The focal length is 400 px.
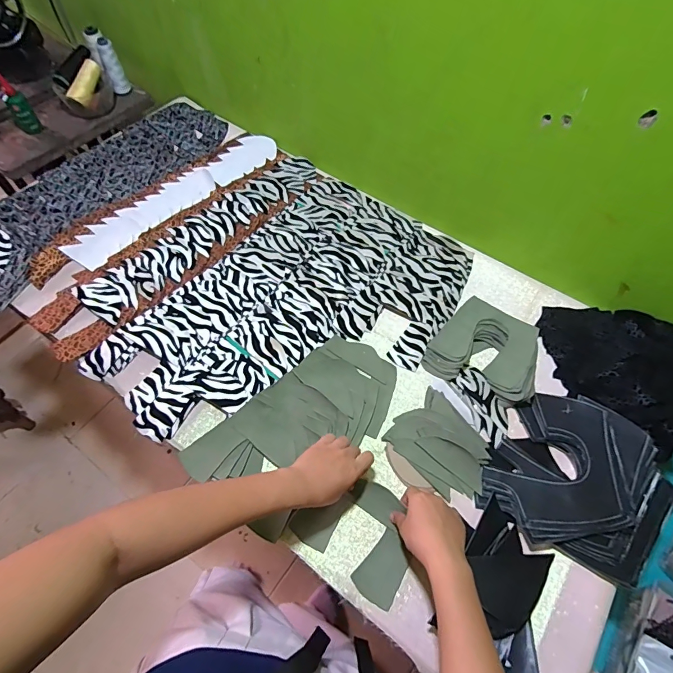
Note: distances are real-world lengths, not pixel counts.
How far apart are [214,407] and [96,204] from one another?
523 millimetres

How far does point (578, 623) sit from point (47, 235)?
1.026m

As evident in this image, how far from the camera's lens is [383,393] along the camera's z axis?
62.2 cm

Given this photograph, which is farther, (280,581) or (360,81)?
(280,581)

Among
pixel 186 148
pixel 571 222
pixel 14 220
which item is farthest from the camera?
pixel 186 148

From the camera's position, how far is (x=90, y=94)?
3.113 ft

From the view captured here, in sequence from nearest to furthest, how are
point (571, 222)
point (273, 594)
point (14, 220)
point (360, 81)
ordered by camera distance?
point (571, 222), point (360, 81), point (14, 220), point (273, 594)

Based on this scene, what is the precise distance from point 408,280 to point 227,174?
1.509 feet

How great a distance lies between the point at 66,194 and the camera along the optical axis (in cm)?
81.2

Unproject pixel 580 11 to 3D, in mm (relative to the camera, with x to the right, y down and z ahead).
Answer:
(281, -374, 459)

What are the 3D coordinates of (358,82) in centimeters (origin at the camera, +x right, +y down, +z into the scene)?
(3.8, -44.0, 69.2)

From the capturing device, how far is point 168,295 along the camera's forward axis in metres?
0.699

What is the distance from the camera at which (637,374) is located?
1.905 feet

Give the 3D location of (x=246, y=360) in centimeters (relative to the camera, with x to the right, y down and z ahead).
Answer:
(-14.3, 3.9, 63.4)

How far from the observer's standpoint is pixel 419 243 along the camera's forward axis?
2.529ft

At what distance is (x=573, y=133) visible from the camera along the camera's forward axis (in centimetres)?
54.0

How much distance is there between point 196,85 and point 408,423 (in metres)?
0.948

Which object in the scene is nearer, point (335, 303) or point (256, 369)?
point (256, 369)

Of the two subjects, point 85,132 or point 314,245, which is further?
point 85,132

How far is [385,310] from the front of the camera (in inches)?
27.22

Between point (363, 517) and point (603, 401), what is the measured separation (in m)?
0.392

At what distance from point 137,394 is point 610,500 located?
672mm

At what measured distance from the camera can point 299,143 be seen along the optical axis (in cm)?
87.9
